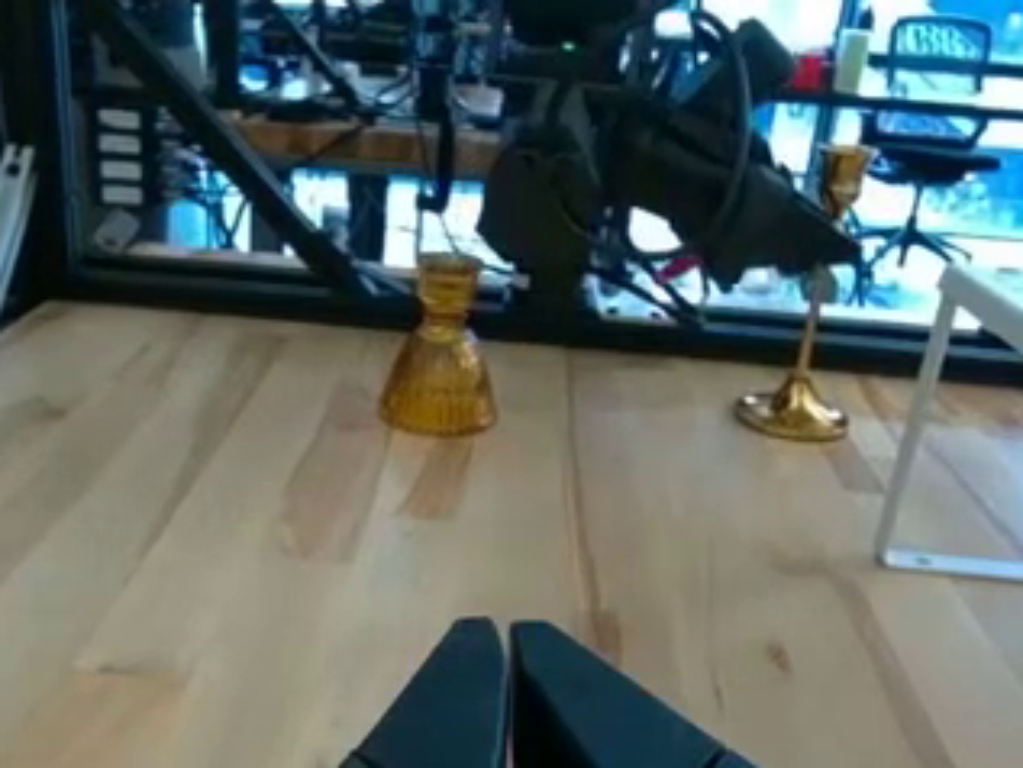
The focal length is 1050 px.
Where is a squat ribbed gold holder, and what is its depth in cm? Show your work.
Position in the image: (437, 392)
Edges: (438, 256), (438, 434)
Size in pixels = 434 - 256 = 178 px
Real size ≈ 9.7 cm
Depth = focal length * real size / size in pixels = 1050 * 9.7 / 178 = 57.2 cm
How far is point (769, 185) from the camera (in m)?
0.503
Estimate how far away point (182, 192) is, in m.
0.780
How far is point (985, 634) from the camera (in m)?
0.429
